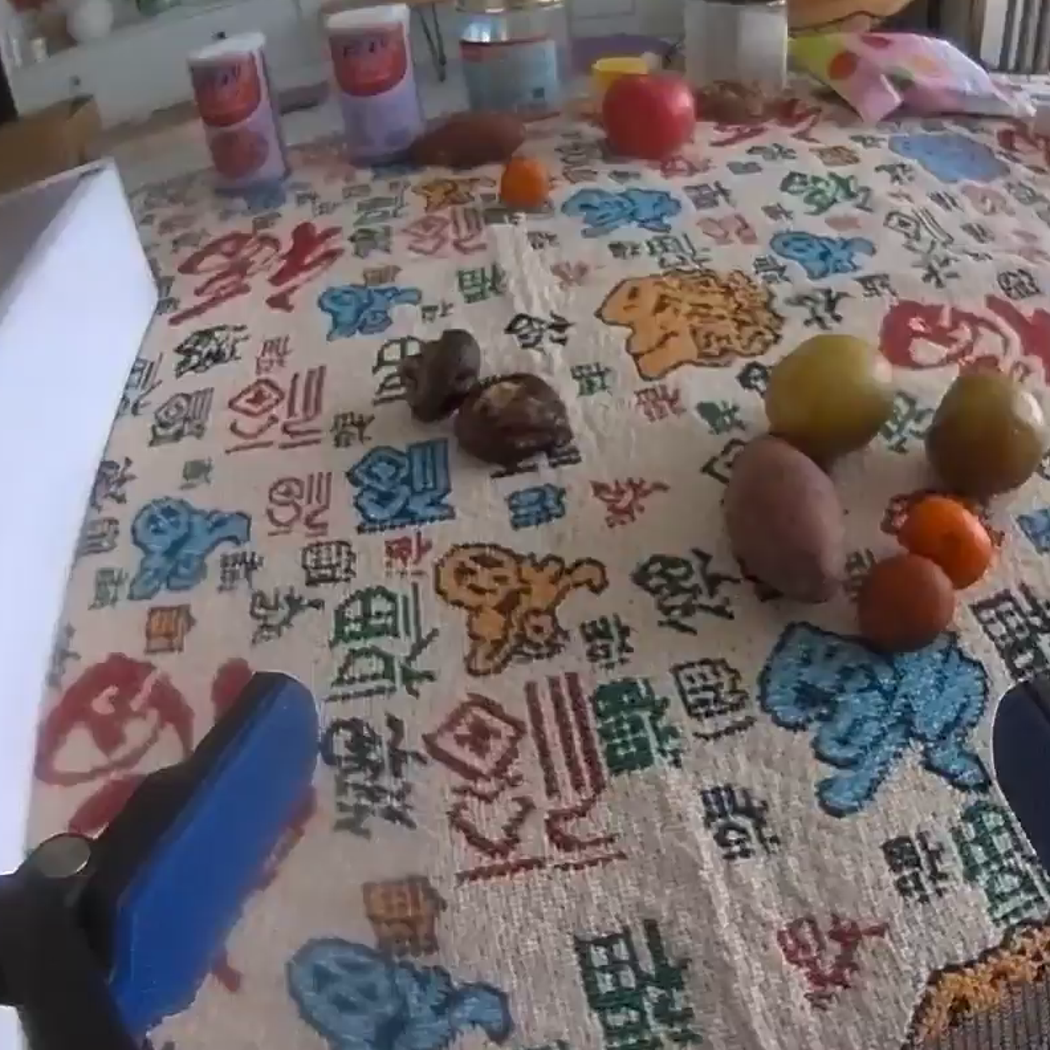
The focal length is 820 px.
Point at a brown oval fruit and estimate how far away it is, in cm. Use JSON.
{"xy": [781, 500], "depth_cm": 26.3}
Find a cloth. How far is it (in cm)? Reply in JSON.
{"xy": [671, 878], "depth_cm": 20.3}
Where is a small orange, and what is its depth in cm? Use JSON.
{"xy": [943, 530], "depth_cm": 26.0}
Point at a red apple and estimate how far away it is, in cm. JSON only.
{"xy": [648, 112], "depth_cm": 53.7}
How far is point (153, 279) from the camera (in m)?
0.44
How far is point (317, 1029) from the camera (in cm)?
16.7
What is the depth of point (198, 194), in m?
0.58
